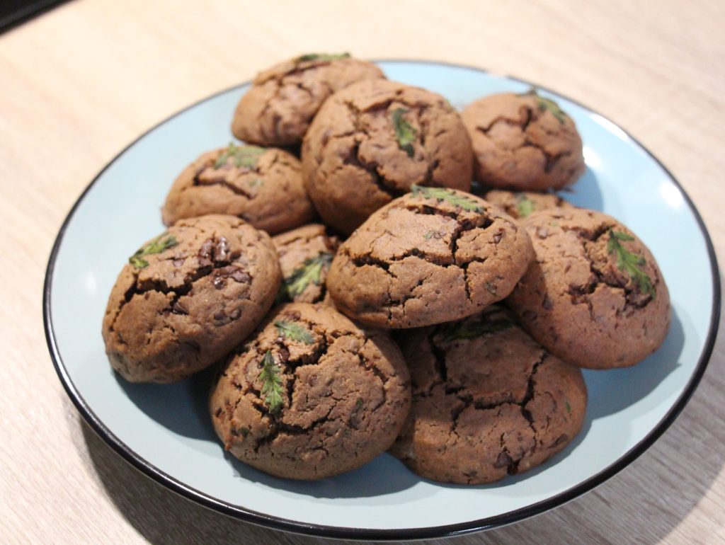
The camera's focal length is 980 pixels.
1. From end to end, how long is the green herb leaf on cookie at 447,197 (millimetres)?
The estimated length of the green herb leaf on cookie at 447,197 is 25mm.
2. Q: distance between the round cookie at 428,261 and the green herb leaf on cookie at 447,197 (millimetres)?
The real-world distance between the round cookie at 428,261 and the green herb leaf on cookie at 447,197 is approximately 29mm.
